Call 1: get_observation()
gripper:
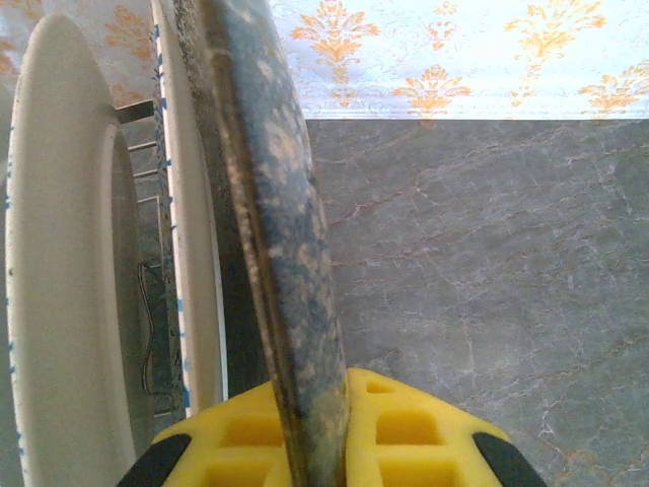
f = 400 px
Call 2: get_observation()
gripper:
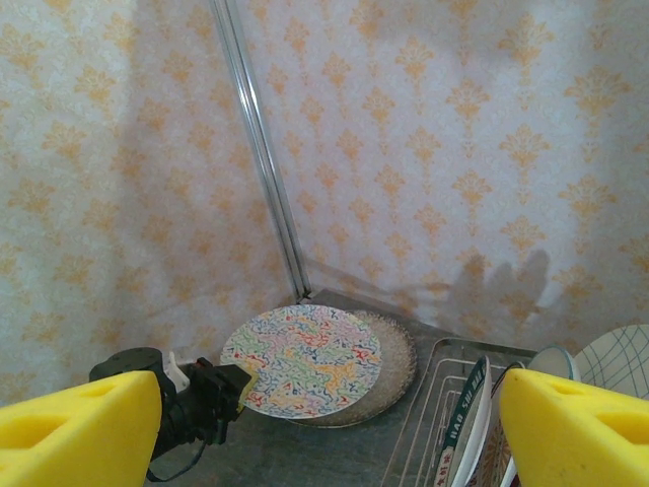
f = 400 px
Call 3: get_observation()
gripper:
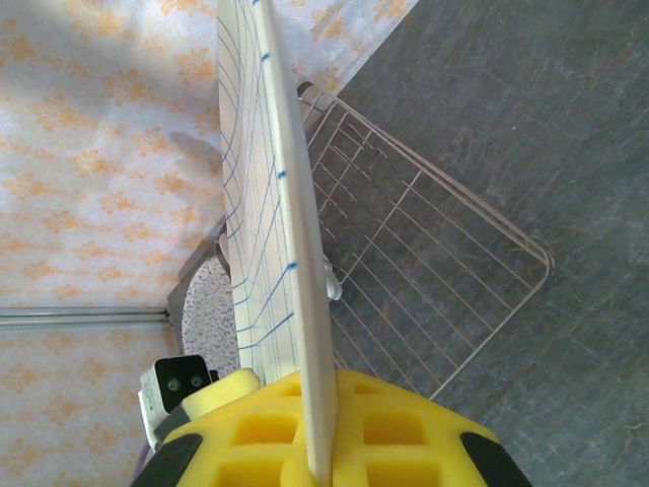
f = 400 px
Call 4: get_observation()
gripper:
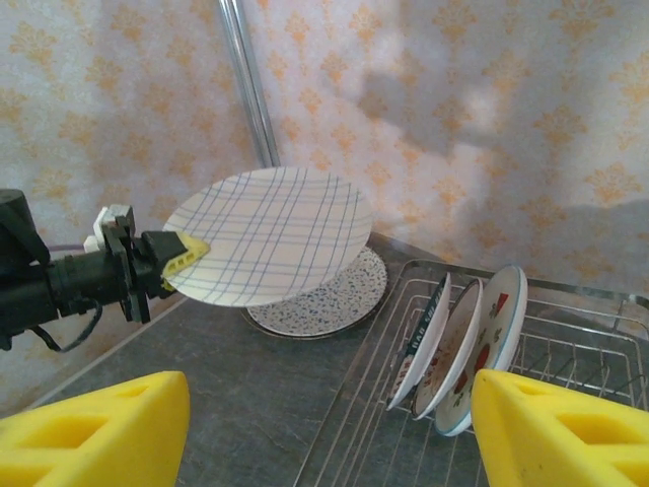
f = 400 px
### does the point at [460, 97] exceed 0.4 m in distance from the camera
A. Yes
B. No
A

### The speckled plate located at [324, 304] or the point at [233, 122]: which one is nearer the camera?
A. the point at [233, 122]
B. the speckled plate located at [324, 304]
B

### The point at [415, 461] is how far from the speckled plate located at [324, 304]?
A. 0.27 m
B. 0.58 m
A

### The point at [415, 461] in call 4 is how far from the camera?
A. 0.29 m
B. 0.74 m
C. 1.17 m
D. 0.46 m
D

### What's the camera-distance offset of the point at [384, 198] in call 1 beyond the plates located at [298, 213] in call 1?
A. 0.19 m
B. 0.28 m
B

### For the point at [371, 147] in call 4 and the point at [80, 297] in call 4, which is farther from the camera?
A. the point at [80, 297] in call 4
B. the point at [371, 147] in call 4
B

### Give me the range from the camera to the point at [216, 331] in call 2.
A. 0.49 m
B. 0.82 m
B

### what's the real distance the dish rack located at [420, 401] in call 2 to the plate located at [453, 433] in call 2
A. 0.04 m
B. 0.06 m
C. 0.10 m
C

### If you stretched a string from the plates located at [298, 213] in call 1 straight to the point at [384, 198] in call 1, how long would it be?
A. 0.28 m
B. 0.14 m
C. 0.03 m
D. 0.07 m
A

